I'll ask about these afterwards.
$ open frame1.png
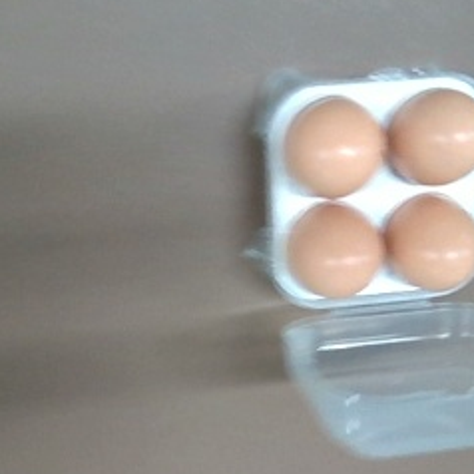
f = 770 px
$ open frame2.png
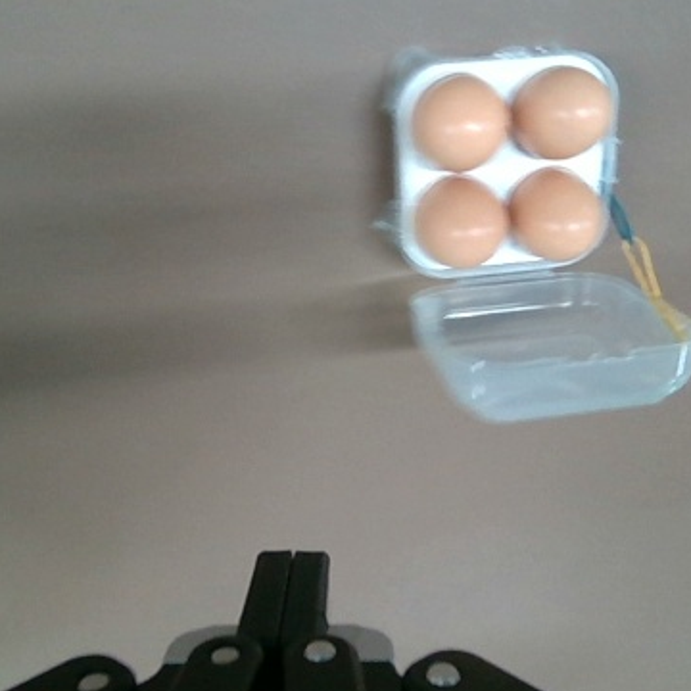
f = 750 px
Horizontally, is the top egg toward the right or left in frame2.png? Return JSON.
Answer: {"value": "right"}
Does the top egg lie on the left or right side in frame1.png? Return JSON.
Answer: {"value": "right"}
